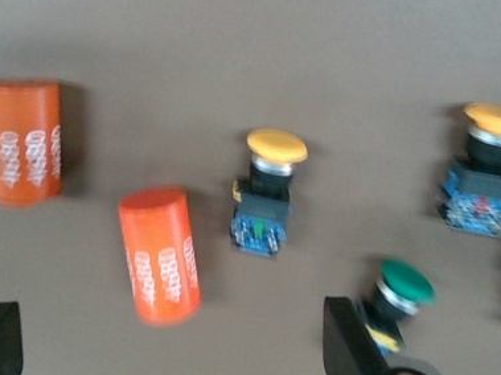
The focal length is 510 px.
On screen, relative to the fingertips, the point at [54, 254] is higher.
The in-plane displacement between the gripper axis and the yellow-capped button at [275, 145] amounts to 5 cm right and 3 cm up.
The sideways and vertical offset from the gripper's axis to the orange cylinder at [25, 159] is 11 cm left and 2 cm up.
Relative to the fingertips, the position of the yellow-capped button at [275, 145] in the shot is higher.
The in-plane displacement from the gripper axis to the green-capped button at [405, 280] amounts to 14 cm right and 6 cm down.
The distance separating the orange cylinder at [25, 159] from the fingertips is 20 cm.
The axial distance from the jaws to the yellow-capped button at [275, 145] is 16 cm.
